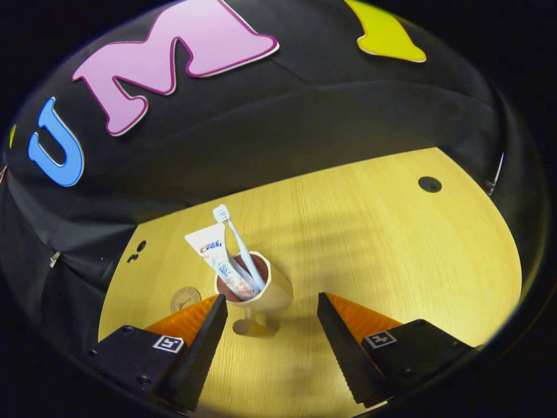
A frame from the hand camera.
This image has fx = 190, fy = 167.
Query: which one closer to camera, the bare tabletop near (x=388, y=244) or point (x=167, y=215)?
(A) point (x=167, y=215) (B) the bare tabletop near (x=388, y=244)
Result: (B)
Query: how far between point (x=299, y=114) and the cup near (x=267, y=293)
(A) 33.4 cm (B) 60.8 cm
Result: (A)
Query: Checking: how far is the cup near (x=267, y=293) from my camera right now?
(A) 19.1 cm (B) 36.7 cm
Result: (A)
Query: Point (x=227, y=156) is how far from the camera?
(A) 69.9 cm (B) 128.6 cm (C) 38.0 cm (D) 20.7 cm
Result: (C)
